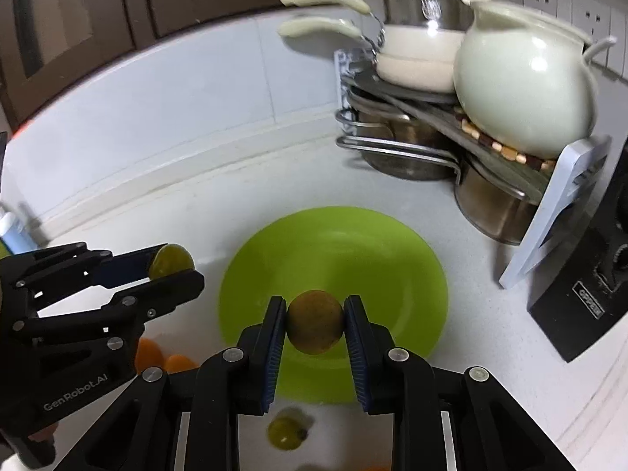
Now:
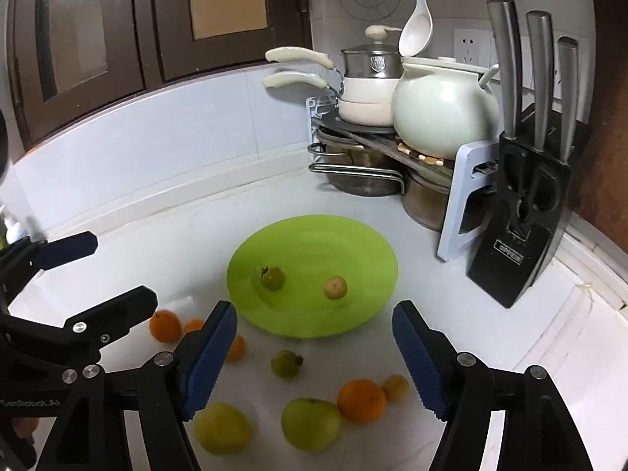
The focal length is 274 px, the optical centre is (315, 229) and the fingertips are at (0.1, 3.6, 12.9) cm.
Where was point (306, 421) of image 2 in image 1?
out of view
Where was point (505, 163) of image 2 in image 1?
[622, 191]
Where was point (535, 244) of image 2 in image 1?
[623, 300]
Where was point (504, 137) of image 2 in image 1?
out of view
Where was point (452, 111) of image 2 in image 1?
[546, 87]
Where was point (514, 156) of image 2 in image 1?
out of view
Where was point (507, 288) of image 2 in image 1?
[573, 339]
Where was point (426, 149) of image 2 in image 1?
[504, 135]
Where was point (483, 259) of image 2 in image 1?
[554, 298]
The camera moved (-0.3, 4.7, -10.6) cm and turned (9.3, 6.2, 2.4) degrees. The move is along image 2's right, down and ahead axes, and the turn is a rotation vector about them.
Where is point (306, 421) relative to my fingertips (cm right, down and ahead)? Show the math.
Match in image 1: out of view, so can't triangulate
Depth by eye ≈ 16.7 cm
Right of the camera ≈ -0.6 cm
Down from the camera ≈ 14.3 cm
From the fingertips = (right, down, depth) - fingertips = (-0.6, 14.3, 16.7) - (0.1, 3.6, 12.9) = (-0.7, 10.7, 3.8) cm
Between the fingers? no
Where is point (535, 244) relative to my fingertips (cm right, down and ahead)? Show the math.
Match in image 1: (623, 300)
Lens distortion: too large to triangulate
Depth by eye ≈ 22.3 cm
Right of the camera ≈ 23.8 cm
Down from the camera ≈ 1.7 cm
From the fingertips = (right, down, depth) - fingertips = (23.8, 1.7, 22.3) - (0.1, 3.6, 12.9) = (23.7, -1.9, 9.4) cm
Between the fingers? no
